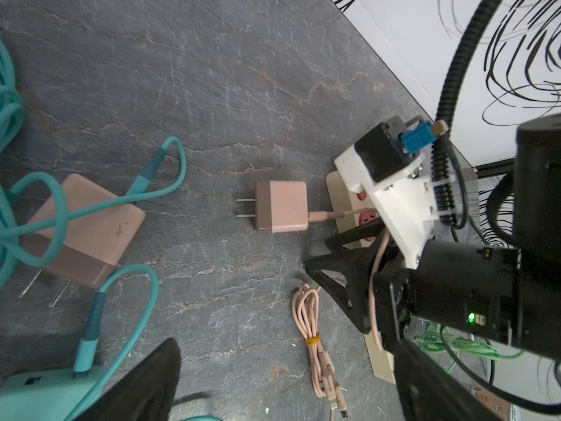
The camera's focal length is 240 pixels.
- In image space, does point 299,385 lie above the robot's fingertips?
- No.
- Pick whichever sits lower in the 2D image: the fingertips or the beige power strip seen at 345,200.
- The fingertips.
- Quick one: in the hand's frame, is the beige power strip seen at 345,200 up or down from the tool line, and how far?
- Down: 0.8in.
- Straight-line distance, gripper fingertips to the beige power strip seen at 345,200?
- Approx. 7.7in.
